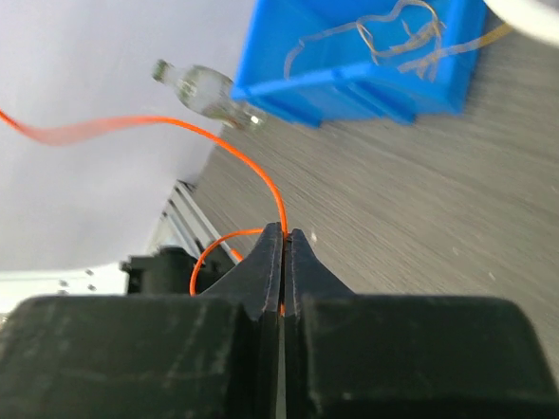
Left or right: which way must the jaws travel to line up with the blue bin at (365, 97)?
right
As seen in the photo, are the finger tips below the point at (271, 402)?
no
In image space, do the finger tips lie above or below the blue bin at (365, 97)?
below
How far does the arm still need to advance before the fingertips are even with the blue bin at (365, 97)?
18.3 centimetres
